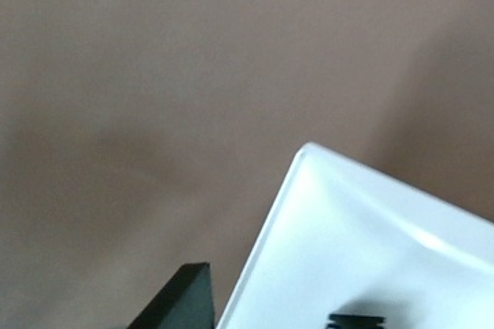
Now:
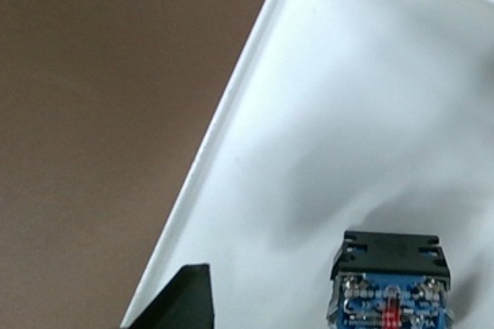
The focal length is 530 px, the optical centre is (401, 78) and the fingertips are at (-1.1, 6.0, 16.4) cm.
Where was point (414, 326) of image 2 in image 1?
out of view
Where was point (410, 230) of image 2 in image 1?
[368, 313]
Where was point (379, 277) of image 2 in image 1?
out of view
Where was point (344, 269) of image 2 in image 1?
out of view
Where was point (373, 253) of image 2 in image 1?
out of view
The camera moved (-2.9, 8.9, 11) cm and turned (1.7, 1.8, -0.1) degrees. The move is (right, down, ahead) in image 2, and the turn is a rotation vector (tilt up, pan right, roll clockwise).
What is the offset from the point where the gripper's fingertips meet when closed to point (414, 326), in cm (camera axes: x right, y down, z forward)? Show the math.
Same point in image 1: out of view, so can't triangulate
Depth ≈ 15.2 cm
Right of the camera = (x - centre x) × depth / focal length = (414 - 401) × 15.2 / 530 = 0.4 cm
Down from the camera = (y - centre y) × depth / focal length = (326 - 78) × 15.2 / 530 = 7.1 cm
From the fingertips = (right, down, depth) - fingertips = (0.4, 7.1, 15.2) - (-1.1, 6.0, 16.4) = (1.5, 1.1, -1.2) cm
Between the fingers? maybe
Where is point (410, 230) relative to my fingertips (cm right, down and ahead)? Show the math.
Same point in image 1: (368, 313)
Lens distortion: small
Corrected for the turn = (368, 313) rotated by (-1.7, -1.8, 0.1) degrees = (350, 333)
Shift in y = 333 - 230 = 103 px
Pixels from centre = 333 - 78 = 255 px
Depth = (focal length × move down - pixels from centre × move ahead) / shift = (530 × 8.9 - 255 × 11) / 103 = (4717 - 2805) / 103 = 1912 / 103 = 18.6 cm
Right of the camera = (x - centre x) × depth / focal length = (410 - 401) × 18.6 / 530 = 0.3 cm
Down from the camera = (y - centre y) × depth / focal length = (230 - 78) × 18.6 / 530 = 5.3 cm
From the fingertips = (right, down, depth) - fingertips = (0.3, 5.3, 18.6) - (-1.1, 6.0, 16.4) = (1.4, -0.7, 2.2) cm
Between the fingers? no
